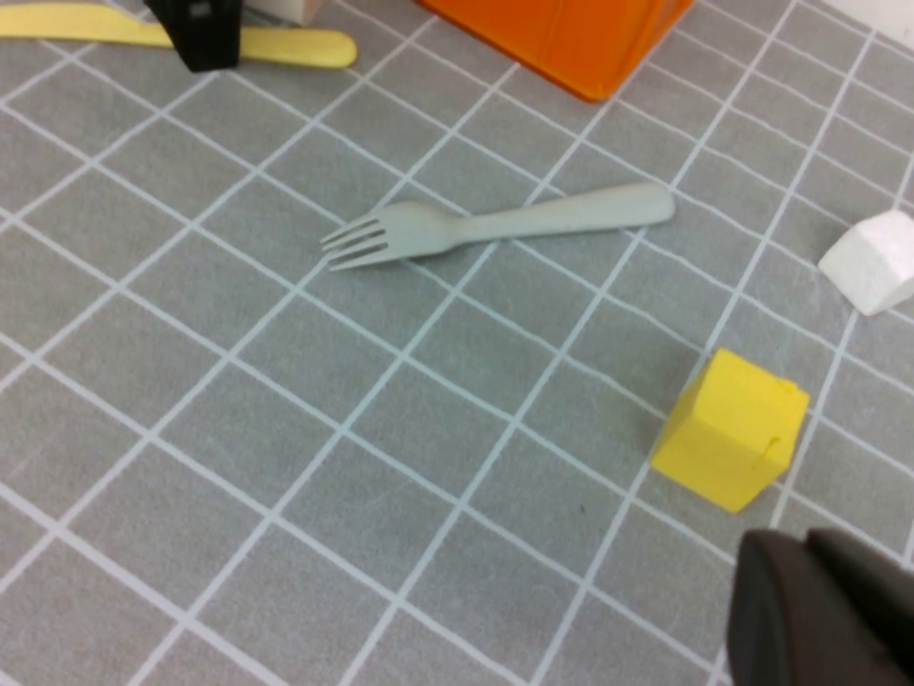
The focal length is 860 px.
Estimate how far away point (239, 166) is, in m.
0.35
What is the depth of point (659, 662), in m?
0.27
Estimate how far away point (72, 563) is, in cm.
25.6
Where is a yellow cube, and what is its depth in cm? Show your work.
Position in the image: (729, 430)
Edge pixels: (701, 497), (764, 370)
Size in pixels = √((764 − 701)² + (497 − 370)²) = 142 px
Physical size ≈ 5.0 cm
Depth = focal length × physical size ÷ size in pixels = 860 × 5.0 ÷ 142 = 30.3 cm
